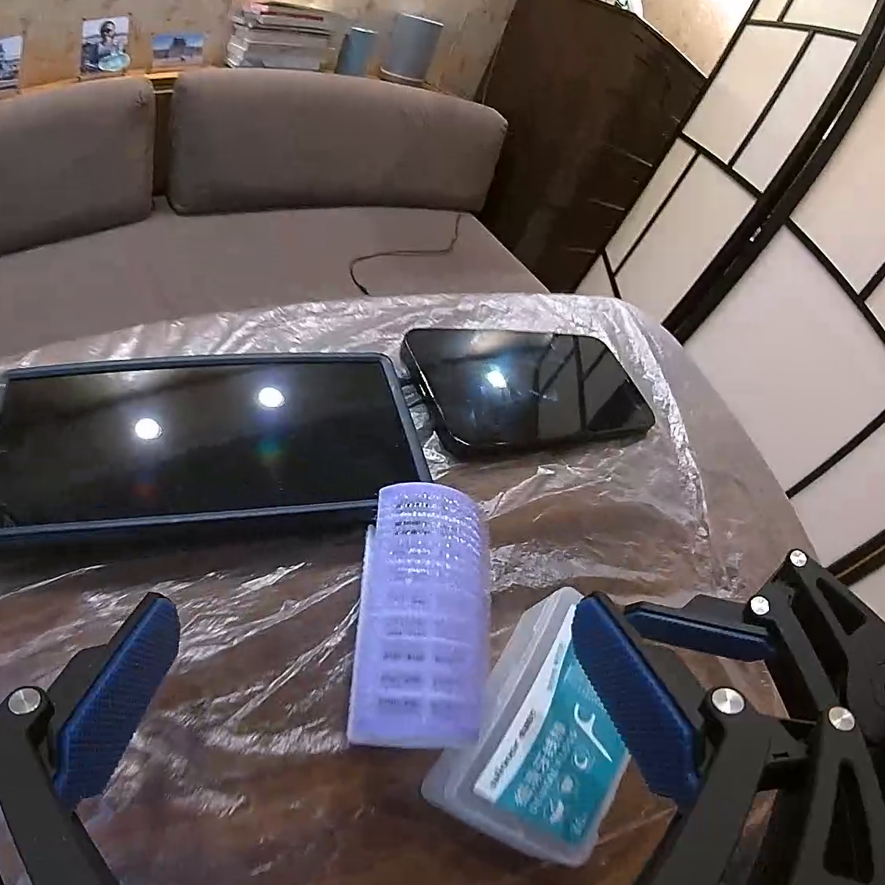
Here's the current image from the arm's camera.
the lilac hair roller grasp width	3.4cm.
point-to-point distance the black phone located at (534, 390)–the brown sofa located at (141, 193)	105.2cm.
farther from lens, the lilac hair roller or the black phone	The black phone.
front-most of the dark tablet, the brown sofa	The dark tablet.
